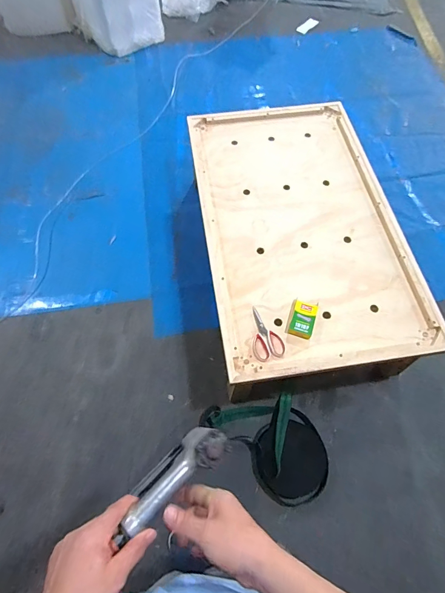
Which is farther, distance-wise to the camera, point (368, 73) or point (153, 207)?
point (368, 73)

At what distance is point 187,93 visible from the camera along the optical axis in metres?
2.232

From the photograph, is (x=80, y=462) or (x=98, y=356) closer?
(x=80, y=462)

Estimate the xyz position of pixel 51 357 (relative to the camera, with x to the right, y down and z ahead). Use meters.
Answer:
(-0.726, 0.259, 1.464)

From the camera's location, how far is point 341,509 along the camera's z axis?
48.82 inches

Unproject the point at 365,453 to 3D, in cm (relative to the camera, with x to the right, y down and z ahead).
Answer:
(54.6, 59.9, 131.6)

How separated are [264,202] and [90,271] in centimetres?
90.1

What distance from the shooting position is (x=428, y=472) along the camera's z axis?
130.3 cm

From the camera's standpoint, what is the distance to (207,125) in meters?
1.571

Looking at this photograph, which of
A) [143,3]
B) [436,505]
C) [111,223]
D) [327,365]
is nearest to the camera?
[327,365]

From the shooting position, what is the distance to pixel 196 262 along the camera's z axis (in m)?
1.687

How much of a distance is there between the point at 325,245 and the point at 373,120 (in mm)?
1333

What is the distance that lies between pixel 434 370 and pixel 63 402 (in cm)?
155.5

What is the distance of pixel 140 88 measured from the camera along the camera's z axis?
87.88 inches

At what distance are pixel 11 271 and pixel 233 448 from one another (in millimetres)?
1295

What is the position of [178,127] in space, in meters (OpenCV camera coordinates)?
(-0.270, -1.039, 2.117)

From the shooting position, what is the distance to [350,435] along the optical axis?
1.341m

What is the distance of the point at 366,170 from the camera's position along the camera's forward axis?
143.6 cm

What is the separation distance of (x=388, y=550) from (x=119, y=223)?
1.809 metres

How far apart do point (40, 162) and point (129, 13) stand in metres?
1.164

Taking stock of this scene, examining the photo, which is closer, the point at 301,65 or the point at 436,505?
the point at 436,505

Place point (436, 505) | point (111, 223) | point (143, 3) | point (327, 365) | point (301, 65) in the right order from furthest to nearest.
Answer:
point (301, 65) → point (143, 3) → point (111, 223) → point (436, 505) → point (327, 365)

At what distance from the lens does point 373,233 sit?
130.4cm
